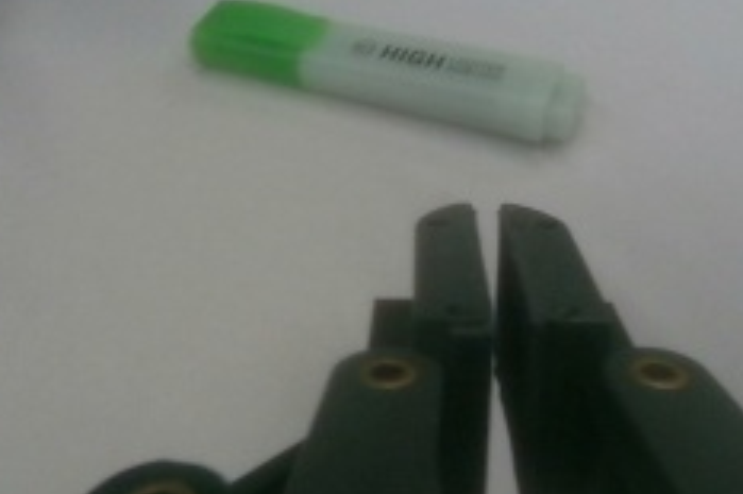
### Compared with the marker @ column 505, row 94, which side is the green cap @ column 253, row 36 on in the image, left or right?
left

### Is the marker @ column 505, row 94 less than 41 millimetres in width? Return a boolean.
true

